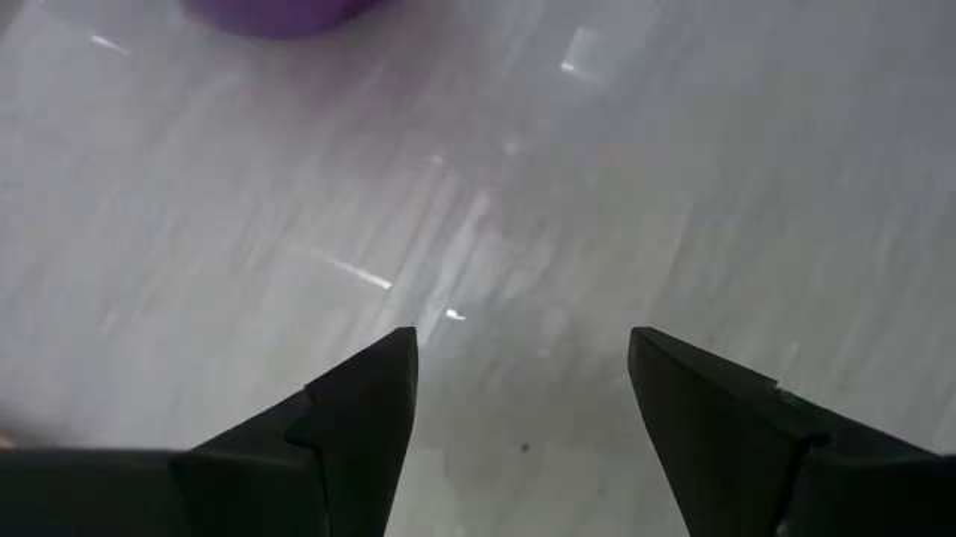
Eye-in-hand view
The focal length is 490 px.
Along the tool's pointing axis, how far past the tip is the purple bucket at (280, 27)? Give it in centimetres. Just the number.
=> 9.5
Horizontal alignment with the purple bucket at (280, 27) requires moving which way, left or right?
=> left
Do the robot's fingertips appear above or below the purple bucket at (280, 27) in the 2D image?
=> below
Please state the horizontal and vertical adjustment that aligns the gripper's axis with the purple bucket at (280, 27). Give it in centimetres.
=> 8.3 left, then 7.9 up
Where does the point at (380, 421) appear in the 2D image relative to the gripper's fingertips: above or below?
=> below
